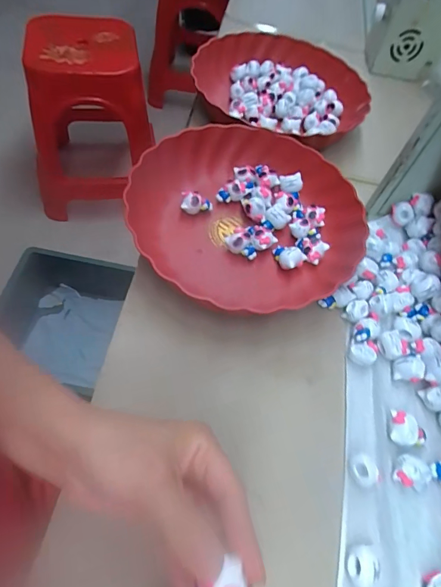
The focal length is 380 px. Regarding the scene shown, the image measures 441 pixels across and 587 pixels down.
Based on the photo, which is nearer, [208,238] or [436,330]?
[436,330]

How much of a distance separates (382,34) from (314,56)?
0.14 metres

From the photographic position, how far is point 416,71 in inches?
25.18

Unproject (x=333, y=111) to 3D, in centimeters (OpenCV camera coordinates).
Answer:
(16.4, -26.5, 54.9)

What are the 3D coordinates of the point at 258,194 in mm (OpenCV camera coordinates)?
(44, -112, 428)

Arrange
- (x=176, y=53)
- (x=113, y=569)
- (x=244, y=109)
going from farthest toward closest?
1. (x=176, y=53)
2. (x=244, y=109)
3. (x=113, y=569)

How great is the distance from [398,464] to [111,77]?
3.460ft

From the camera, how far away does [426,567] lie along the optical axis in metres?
0.27

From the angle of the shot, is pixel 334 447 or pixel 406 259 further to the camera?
pixel 406 259

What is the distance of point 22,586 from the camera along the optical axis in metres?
0.24

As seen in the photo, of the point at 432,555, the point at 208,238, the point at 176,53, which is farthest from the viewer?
the point at 176,53

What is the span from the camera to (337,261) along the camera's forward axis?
0.40 metres

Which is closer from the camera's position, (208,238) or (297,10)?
(208,238)

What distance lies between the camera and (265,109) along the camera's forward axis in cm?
52.4

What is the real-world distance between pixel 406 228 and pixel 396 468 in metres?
0.25

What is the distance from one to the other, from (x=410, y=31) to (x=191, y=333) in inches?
23.47

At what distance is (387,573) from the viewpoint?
0.27 m

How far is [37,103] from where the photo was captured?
3.707 ft

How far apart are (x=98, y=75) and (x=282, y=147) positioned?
75.2 centimetres

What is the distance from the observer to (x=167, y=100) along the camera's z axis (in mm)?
1643

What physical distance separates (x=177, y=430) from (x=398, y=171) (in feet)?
1.14

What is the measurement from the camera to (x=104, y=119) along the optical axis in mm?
1403

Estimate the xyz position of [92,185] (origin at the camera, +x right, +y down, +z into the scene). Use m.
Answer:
(-0.409, -0.344, 1.203)
